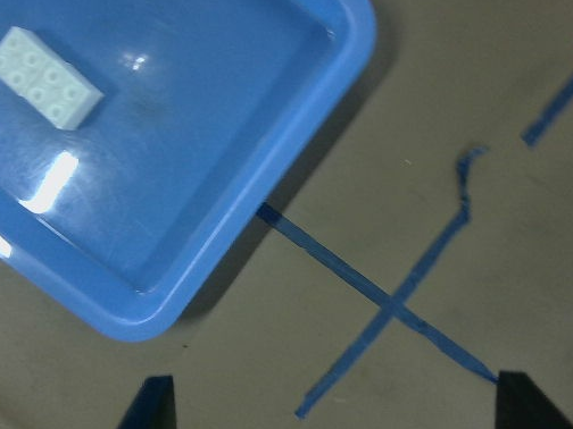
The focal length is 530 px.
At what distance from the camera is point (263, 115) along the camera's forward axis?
1.120ft

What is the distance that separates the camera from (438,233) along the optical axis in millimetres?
341

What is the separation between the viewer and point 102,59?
348 millimetres

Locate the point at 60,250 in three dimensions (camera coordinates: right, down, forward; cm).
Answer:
(-15.3, 2.4, 36.1)

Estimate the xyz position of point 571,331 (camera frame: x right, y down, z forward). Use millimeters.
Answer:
(186, 77, 342)

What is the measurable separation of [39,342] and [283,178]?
8.37 inches

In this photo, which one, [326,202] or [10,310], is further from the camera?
[10,310]

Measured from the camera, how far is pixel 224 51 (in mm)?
338

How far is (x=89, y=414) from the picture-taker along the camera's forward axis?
1.271ft

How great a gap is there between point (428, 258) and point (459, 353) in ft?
0.224

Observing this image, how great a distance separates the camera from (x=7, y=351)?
15.25 inches

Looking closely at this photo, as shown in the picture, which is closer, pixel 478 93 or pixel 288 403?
pixel 478 93

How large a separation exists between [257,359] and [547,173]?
227mm

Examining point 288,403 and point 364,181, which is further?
point 288,403

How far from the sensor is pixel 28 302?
0.380 m

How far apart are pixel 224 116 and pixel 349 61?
9.2 centimetres

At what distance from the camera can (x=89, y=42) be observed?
0.347 metres

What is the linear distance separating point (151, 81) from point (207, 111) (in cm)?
4.2

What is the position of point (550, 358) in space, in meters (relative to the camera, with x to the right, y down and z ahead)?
(0.174, 0.095, 0.346)

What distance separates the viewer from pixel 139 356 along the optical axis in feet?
1.235

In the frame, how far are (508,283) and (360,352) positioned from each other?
0.353 feet
